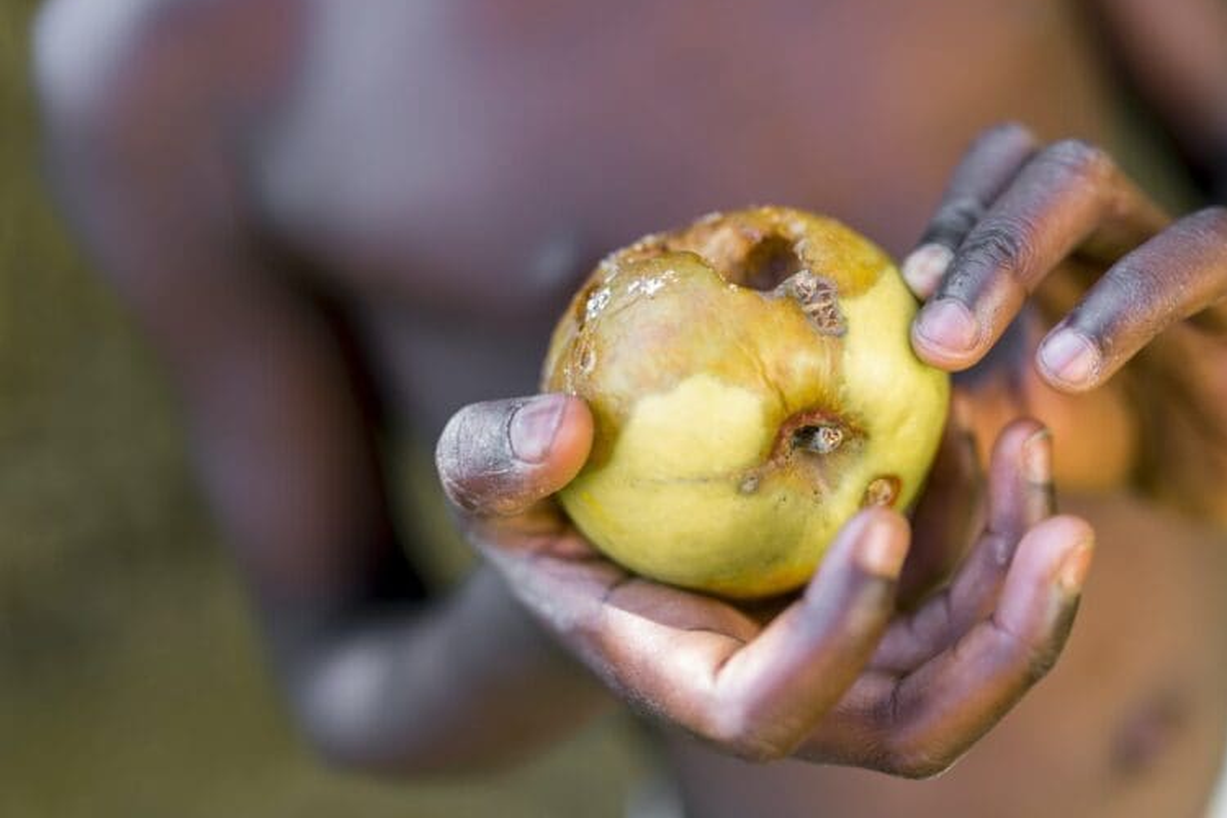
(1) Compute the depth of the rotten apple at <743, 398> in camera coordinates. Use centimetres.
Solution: 38.1 centimetres
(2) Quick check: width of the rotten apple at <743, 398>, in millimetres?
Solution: 66 millimetres
